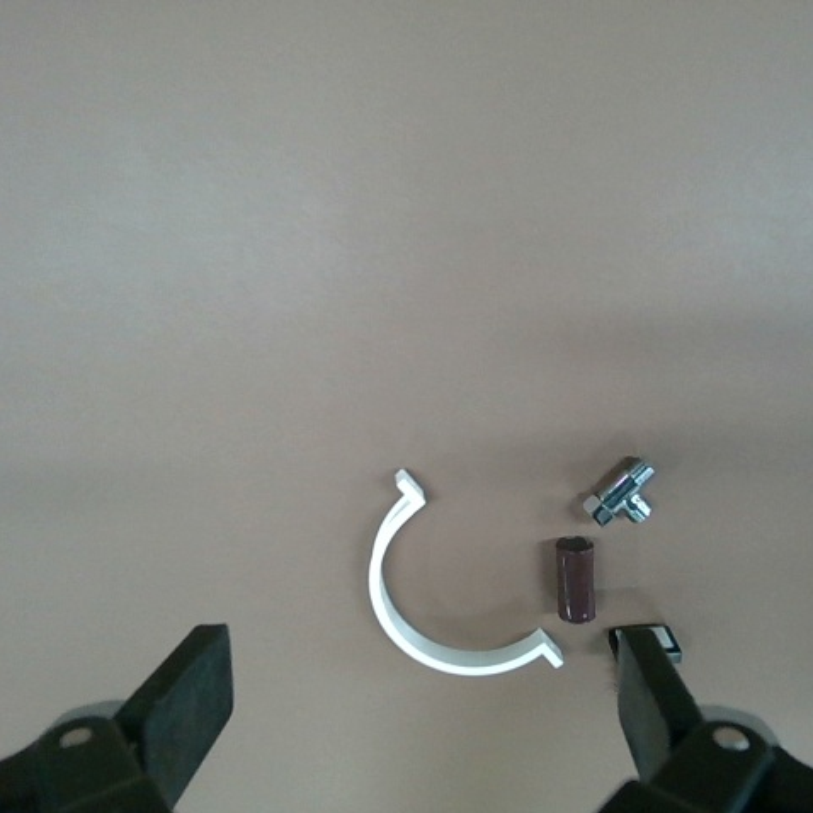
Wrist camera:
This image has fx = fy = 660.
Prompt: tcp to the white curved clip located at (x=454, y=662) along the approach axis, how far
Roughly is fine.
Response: 14 inches

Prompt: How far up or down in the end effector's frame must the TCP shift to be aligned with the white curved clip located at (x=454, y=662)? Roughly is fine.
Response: 6 inches down

